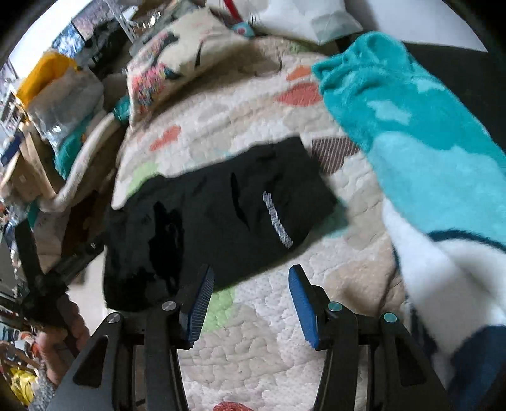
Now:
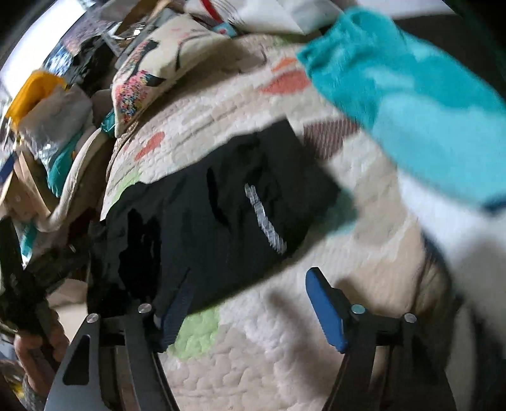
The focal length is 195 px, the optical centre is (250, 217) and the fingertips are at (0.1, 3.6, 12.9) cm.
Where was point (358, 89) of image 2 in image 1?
[361, 116]
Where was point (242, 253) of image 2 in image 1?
[257, 245]
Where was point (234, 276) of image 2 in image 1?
[249, 264]
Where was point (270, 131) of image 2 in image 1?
[286, 147]
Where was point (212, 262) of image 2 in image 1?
[231, 251]
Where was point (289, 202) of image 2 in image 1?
[297, 208]
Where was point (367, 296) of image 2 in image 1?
[350, 288]
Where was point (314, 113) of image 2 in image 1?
[322, 128]
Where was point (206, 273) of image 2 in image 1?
[226, 260]
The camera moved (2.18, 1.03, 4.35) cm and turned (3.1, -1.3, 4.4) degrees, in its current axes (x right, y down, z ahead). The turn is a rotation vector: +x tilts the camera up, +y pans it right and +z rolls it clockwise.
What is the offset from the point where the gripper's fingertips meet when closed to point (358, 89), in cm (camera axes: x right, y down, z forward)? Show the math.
Match in image 1: (361, 116)
Lens distortion: too large to triangulate
Estimated depth ≈ 14.7 cm
Right of the camera ≈ 11.2 cm
Down from the camera ≈ -13.3 cm
From the fingertips = (right, down, depth) − fingertips = (11.2, -13.3, 14.7) − (0.1, 3.6, 12.9) = (11.1, -16.9, 1.8) cm
Would the fingertips close on that exact spot? no
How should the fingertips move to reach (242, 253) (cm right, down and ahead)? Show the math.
Match in image 1: (257, 245)
Lens distortion: small
Without the rotation = (257, 245) rotated by (-3.1, 1.3, -4.4) degrees = (264, 255)
Disparity in x = 264 − 242 = 22 px
Pixels from centre = 264 − 250 = 14 px
Depth = (focal length × move right − pixels from centre × move ahead) / disparity = (195 × 2.18 − 14 × 4.35) / 22 = (425.1 − 60.9) / 22 = 364.2 / 22 = 16.6 cm
Right of the camera = (x − centre x) × depth / focal length = (242 − 250) × 16.6 / 195 = -0.7 cm
Down from the camera = (y − centre y) × depth / focal length = (253 − 217) × 16.6 / 195 = 3.1 cm
From the fingertips = (right, down, depth) − fingertips = (-0.7, 3.1, 16.6) − (0.1, 3.6, 12.9) = (-0.8, -0.5, 3.7) cm
Would the fingertips close on that exact spot? no
